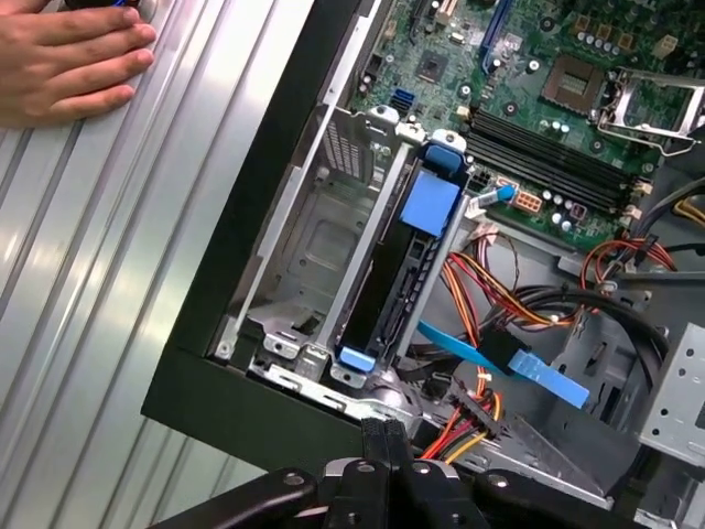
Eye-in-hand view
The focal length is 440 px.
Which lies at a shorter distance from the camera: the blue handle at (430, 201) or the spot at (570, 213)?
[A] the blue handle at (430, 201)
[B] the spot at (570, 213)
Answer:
[A] the blue handle at (430, 201)
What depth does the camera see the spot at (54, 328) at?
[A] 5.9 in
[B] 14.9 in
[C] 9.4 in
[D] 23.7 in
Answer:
[B] 14.9 in
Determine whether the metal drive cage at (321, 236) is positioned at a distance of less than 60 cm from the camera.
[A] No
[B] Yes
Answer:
[B] Yes
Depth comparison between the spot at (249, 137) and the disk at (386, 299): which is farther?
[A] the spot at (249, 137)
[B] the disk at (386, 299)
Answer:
[A] the spot at (249, 137)
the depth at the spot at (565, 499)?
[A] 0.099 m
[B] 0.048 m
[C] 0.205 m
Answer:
[A] 0.099 m
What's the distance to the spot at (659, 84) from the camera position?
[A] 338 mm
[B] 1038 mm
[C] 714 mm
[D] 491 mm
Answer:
[A] 338 mm
